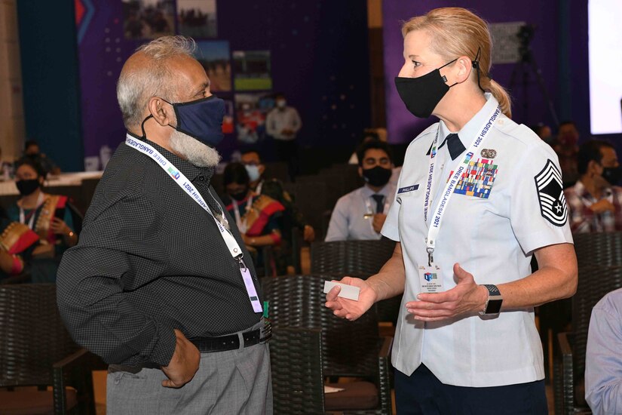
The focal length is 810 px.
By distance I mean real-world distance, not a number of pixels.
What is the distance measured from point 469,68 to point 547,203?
0.39m

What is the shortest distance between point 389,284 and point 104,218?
782 millimetres

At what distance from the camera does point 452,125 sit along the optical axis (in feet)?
6.77

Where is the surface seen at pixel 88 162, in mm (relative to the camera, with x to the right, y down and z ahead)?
(-4225, -852, 15375)

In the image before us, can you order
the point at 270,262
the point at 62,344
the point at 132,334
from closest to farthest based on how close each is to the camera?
1. the point at 132,334
2. the point at 62,344
3. the point at 270,262

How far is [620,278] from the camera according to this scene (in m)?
3.56

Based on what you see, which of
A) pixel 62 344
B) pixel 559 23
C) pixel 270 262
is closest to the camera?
pixel 62 344

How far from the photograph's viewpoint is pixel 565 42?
12625 millimetres

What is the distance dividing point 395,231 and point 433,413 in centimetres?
52

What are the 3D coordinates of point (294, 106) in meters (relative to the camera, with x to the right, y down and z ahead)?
(-0.34, -2.06, 16.55)

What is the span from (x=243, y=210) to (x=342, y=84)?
11.1 m

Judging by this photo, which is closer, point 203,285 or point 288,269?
point 203,285

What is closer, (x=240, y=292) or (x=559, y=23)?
(x=240, y=292)

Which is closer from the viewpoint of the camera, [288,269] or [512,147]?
[512,147]

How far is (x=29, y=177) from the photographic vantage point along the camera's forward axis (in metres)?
6.31

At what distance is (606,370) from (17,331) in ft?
8.81

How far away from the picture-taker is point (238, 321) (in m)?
2.13

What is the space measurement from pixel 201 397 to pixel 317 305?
5.40 ft

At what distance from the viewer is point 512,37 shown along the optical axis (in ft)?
41.5

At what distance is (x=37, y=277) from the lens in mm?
5609

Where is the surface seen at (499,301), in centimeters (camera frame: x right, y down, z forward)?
(42, 21, 182)

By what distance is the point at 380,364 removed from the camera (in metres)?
3.47

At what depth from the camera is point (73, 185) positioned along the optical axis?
808 cm
